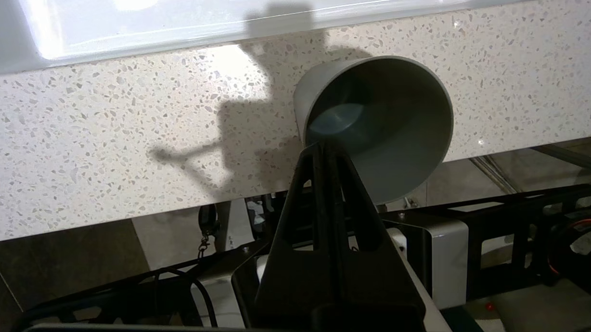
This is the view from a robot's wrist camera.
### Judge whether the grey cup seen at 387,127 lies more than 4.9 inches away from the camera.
Yes

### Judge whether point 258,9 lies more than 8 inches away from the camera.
Yes

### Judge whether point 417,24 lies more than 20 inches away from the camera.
No

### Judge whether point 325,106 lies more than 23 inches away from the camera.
No

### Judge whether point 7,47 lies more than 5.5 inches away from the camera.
Yes

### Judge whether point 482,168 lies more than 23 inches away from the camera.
Yes

